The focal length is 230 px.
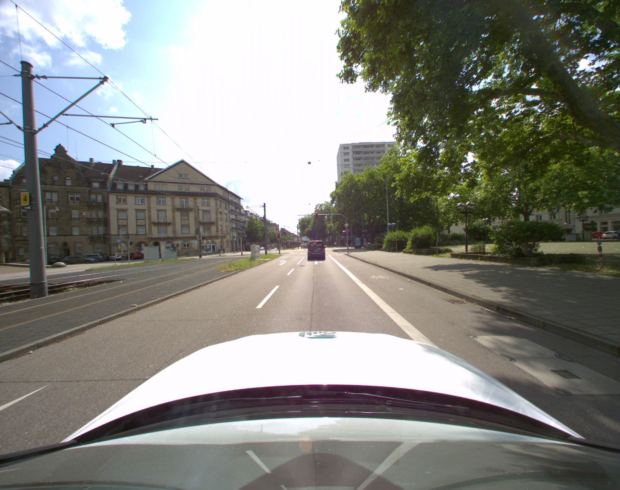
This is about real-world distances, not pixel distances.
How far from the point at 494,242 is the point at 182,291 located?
14.7m

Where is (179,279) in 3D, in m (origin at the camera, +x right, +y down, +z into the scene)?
(-6.00, 1.59, 10.33)

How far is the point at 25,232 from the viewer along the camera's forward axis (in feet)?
153

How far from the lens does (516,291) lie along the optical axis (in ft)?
19.9

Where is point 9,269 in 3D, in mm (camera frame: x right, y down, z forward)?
(-33788, 2815, 25681)

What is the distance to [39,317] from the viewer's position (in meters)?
5.13

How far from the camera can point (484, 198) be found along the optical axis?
47.0 m

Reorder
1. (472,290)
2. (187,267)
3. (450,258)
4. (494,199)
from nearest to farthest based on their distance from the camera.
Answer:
(472,290) → (450,258) → (187,267) → (494,199)

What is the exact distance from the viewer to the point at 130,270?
1780cm

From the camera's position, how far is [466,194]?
5542 centimetres

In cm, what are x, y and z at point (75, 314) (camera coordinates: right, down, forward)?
(-527, 153, 512)

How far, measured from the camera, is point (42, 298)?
7.31 metres

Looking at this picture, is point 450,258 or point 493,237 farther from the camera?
point 450,258

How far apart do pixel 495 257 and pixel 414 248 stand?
9729mm

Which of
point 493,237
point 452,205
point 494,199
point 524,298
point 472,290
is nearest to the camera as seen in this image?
point 524,298

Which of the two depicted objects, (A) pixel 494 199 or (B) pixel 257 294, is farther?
(A) pixel 494 199

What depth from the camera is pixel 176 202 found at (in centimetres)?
5838

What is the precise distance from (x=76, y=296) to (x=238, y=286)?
16.2 ft

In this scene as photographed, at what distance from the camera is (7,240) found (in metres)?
27.4

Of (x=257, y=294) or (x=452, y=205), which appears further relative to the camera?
(x=452, y=205)

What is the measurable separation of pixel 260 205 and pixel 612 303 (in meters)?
32.5

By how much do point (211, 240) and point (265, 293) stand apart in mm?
59839

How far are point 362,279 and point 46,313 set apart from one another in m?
9.37
